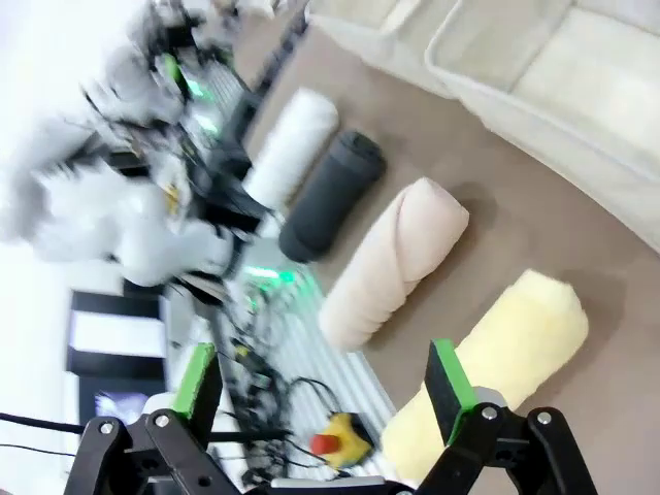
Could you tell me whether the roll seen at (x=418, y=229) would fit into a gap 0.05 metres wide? No
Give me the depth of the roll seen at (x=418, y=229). ~35.9 centimetres
